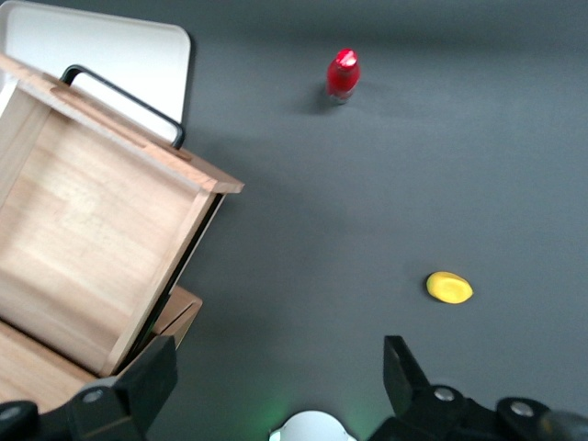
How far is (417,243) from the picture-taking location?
0.693m

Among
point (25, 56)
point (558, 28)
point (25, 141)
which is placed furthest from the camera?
point (25, 56)

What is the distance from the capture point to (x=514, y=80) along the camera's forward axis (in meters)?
0.644

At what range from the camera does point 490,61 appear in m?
0.643

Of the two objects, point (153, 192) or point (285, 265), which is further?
point (285, 265)

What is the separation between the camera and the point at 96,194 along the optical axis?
1.660 ft

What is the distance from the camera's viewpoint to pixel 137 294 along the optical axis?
51.6 cm

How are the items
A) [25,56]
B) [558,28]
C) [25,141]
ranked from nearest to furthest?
[25,141] < [558,28] < [25,56]

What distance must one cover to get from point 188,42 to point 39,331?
21.43 inches

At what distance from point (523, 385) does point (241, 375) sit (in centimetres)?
58.3

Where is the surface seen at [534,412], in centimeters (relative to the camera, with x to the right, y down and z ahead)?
(5.8, 4.7, 8.6)

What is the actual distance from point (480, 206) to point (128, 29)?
2.486 feet

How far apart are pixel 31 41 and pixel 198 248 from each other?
520mm

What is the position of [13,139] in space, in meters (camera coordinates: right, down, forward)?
(-0.380, -0.109, 0.468)

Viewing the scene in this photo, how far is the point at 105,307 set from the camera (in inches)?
20.50

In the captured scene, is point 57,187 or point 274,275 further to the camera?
point 274,275

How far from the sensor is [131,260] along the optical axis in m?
0.513

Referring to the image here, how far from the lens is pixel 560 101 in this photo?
64.4 centimetres

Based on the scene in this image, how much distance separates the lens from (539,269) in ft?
2.244

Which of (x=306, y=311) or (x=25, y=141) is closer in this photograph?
(x=25, y=141)

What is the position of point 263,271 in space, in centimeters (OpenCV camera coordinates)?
(-7.1, 10.3, 72.0)

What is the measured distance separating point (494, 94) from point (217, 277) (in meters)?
0.641

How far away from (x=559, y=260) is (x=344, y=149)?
469mm
